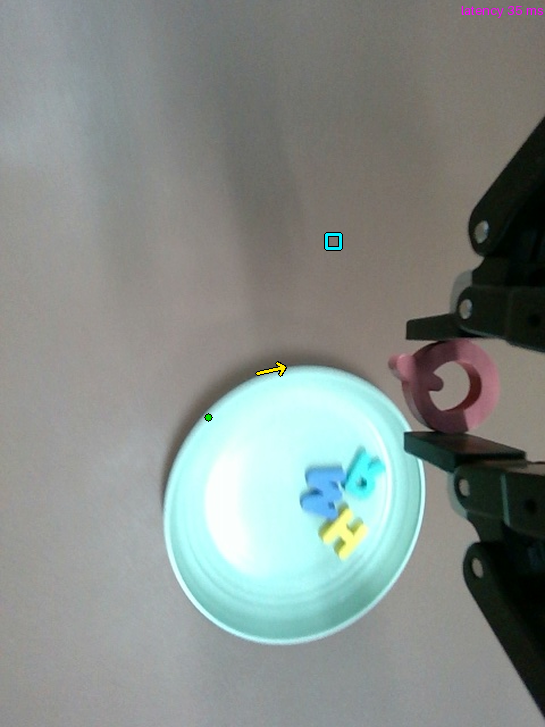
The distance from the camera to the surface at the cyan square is 34 cm.
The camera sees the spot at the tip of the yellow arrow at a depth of 33 cm.
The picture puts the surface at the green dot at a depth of 29 cm.
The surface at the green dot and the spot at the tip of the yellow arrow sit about 7 cm from each other.
